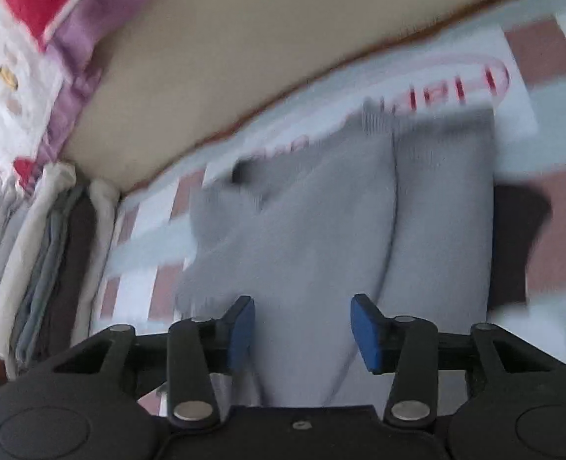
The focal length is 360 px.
Any idea how far the spot at pixel [474, 139] is from the spot at pixel [354, 103]?
(1) 98 millimetres
(2) 49 millimetres
(3) 140 millimetres
(4) 69 millimetres
3

Say the depth of the spot at pixel [354, 103].
(1) 112 millimetres
(2) 186 millimetres
(3) 309 millimetres
(4) 68 millimetres
3

Given the spot at pixel [6, 268] and the spot at pixel [474, 139], return the one farther from the camera.
(1) the spot at pixel [6, 268]
(2) the spot at pixel [474, 139]
1

How distant is the spot at pixel [154, 36] from the spot at pixel [28, 105]?
(1) 264 millimetres
(2) 494 millimetres
(3) 141 millimetres
1

In this image, is the spot at pixel [470, 234] over 400 millimetres away from the camera?
(1) Yes
(2) No
2

Estimate how far from the lens the spot at pixel [147, 253] is.
(1) 260 millimetres
(2) 505 millimetres
(3) 134 millimetres
(4) 69 millimetres
2

Order the spot at pixel [154, 36] and the spot at pixel [28, 105] by distance to the camera: which is closest?
(1) the spot at pixel [154, 36]
(2) the spot at pixel [28, 105]
1

